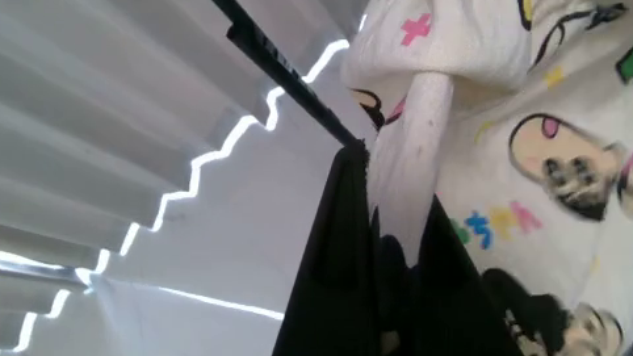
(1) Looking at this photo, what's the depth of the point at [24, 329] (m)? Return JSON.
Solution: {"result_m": 1.69}
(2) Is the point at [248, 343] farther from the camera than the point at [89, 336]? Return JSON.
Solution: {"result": false}
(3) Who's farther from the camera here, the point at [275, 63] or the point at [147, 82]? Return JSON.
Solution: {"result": "point at [147, 82]"}
